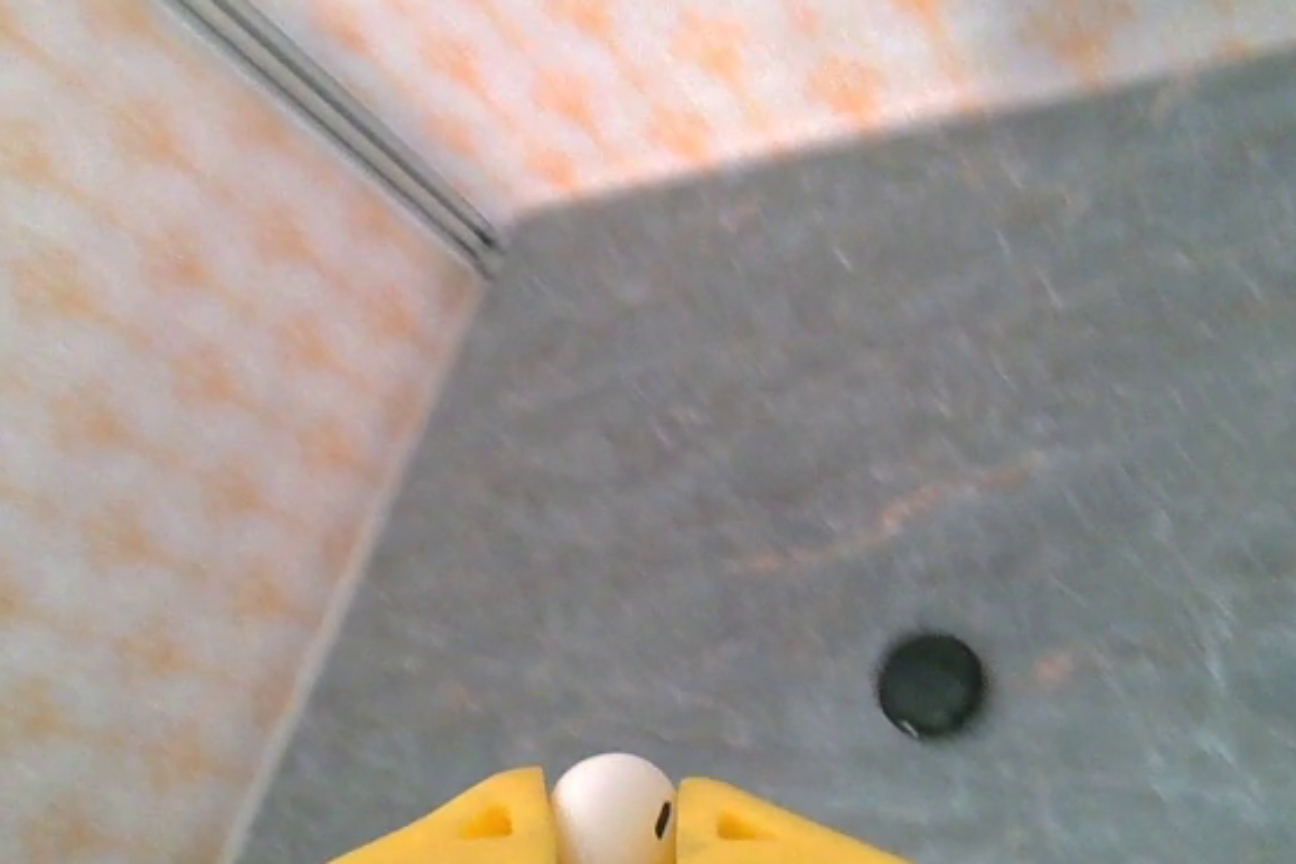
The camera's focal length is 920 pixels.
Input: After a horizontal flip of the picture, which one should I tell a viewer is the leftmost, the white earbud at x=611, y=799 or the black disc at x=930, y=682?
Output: the black disc
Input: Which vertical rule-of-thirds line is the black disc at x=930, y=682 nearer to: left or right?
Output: right
